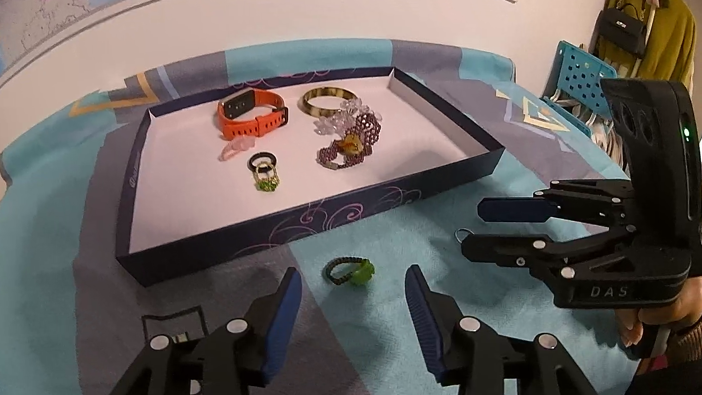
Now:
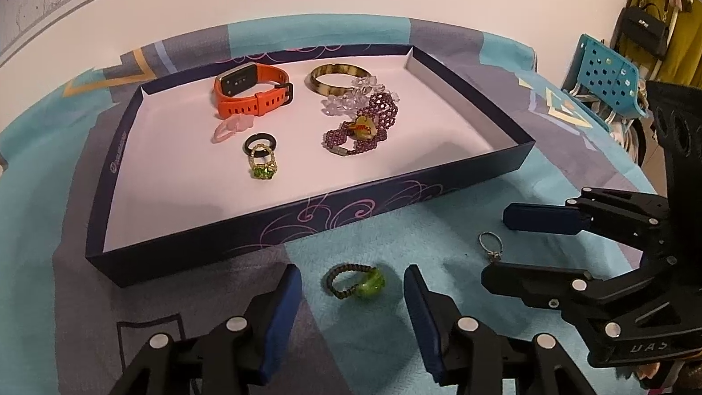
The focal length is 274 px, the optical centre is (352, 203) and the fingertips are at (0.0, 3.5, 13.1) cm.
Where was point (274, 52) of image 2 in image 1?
[269, 78]
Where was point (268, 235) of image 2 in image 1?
[275, 235]
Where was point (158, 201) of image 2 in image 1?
[175, 211]
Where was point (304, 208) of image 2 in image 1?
[305, 211]
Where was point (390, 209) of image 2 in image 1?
[377, 211]
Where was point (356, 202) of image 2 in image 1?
[348, 205]
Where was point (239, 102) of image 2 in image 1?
[242, 124]
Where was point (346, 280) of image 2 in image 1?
[342, 270]
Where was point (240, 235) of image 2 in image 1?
[250, 236]
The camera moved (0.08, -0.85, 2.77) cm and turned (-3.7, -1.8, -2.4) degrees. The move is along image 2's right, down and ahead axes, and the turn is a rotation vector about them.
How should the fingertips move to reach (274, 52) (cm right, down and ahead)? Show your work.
Match in image 1: (269, 78)
Lens distortion: too large to triangulate
Depth ≈ 22.4 cm
Right of the camera ≈ -7.4 cm
Down from the camera ≈ -14.3 cm
Offset = (right, down, depth) - fingertips = (-7.4, -14.3, 22.4) - (0.0, 3.5, 13.1) = (-7.4, -17.8, 9.3) cm
Would the fingertips close on that exact spot? no
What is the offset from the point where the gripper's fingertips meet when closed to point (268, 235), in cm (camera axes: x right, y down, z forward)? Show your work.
Match in image 1: (275, 235)
Lens distortion: small
With the camera's turn undone = (275, 235) rotated by (3.7, 1.8, 2.4) degrees = (284, 214)
Parallax in y = 214 - 235 = -21 px
Pixels from centre = 214 - 203 = 11 px
Depth = (focal length × move down - pixels from centre × move ahead) / parallax = (274 × (-0.85) - 11 × 2.77) / (-21) = (-232.9 - 30.47) / (-21) = -263.37 / (-21) = 12.5 cm
Right of the camera = (x - centre x) × depth / focal length = (268 - 352) × 12.5 / 274 = -3.8 cm
Down from the camera = (y - centre y) × depth / focal length = (235 - 203) × 12.5 / 274 = 1.5 cm
Offset = (right, down, depth) - fingertips = (-3.8, 1.5, 12.5) - (0.0, 3.5, 13.1) = (-3.8, -2.0, -0.6) cm
Would the fingertips close on that exact spot? no
